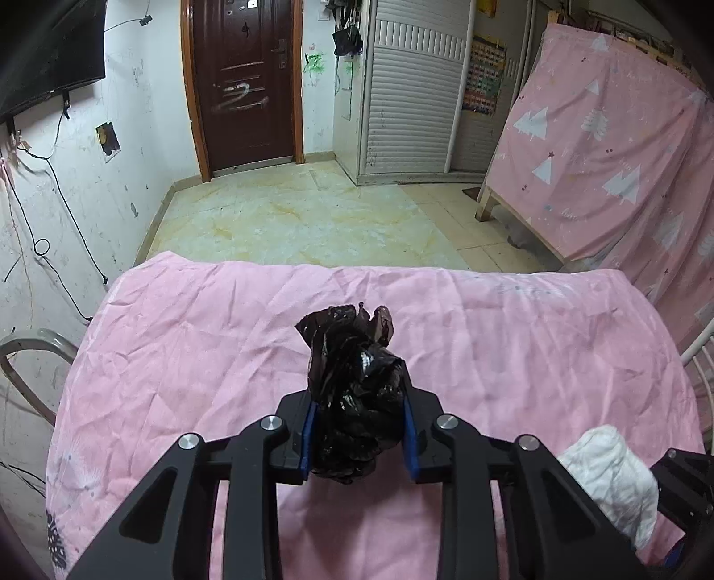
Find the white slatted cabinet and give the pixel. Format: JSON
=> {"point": [414, 89]}
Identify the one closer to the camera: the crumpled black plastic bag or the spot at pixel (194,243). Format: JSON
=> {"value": "crumpled black plastic bag"}
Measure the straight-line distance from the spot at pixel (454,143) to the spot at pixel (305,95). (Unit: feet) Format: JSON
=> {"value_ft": 4.1}
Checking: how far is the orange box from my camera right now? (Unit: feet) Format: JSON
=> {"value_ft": null}
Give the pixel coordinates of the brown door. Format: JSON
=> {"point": [244, 85]}
